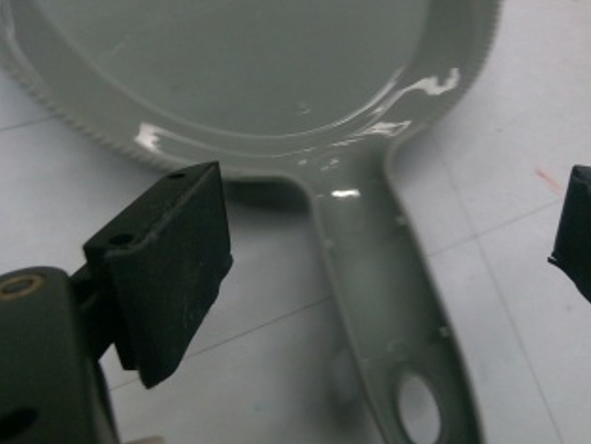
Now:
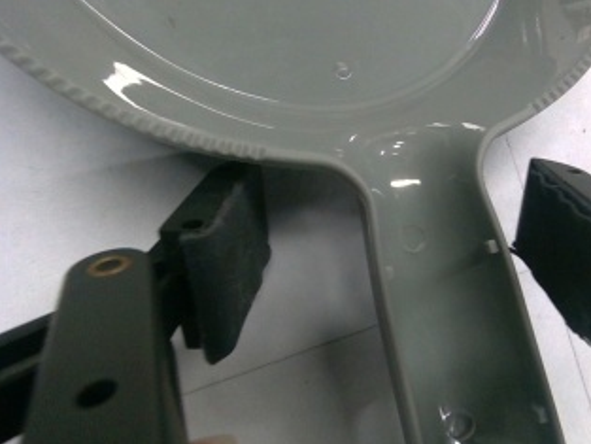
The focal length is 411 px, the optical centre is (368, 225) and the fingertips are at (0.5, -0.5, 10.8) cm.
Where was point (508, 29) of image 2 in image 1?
[425, 63]
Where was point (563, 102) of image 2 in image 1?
[479, 110]
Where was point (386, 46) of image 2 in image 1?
[333, 85]
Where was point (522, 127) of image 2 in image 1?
[447, 134]
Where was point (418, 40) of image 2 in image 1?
[358, 78]
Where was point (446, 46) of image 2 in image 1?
[380, 79]
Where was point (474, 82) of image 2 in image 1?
[402, 105]
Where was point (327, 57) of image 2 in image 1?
[291, 99]
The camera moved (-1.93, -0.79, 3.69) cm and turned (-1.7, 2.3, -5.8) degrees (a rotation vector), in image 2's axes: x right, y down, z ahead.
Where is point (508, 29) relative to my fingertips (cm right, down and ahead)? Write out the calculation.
In image 1: (425, 63)
Lens distortion: small
Without the rotation = (425, 63) rotated by (1.7, -2.3, 5.8) degrees = (426, 56)
Parallax in x = 426 − 508 = -82 px
Pixels from centre = 426 − 368 = 58 px
Depth = (focal length × move right − pixels from centre × move ahead) / parallax = (411 × (-1.93) − 58 × 3.69) / (-82) = (-793.23 − 214.02) / (-82) = -1007.25 / (-82) = 12.3 cm
Right of the camera = (x − centre x) × depth / focal length = (508 − 368) × 12.3 / 411 = 4.2 cm
Down from the camera = (y − centre y) × depth / focal length = (29 − 225) × 12.3 / 411 = -5.9 cm
From the fingertips = (right, down, depth) − fingertips = (4.2, -5.9, 12.3) − (0.5, -0.5, 10.8) = (3.7, -5.4, 1.5) cm
Would the fingertips close on that exact spot? no
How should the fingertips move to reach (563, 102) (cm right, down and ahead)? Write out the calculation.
In image 1: (479, 110)
Lens distortion: small
Without the rotation = (479, 110) rotated by (1.7, -2.3, 5.8) degrees = (474, 109)
Parallax in x = 474 − 563 = -89 px
Pixels from centre = 474 − 368 = 106 px
Depth = (focal length × move right − pixels from centre × move ahead) / parallax = (411 × (-1.93) − 106 × 3.69) / (-89) = (-793.23 − 391.14) / (-89) = -1184.37 / (-89) = 13.3 cm
Right of the camera = (x − centre x) × depth / focal length = (563 − 368) × 13.3 / 411 = 6.3 cm
Down from the camera = (y − centre y) × depth / focal length = (102 − 225) × 13.3 / 411 = -4.0 cm
From the fingertips = (right, down, depth) − fingertips = (6.3, -4.0, 13.3) − (0.5, -0.5, 10.8) = (5.8, -3.5, 2.5) cm
Would the fingertips close on that exact spot? no
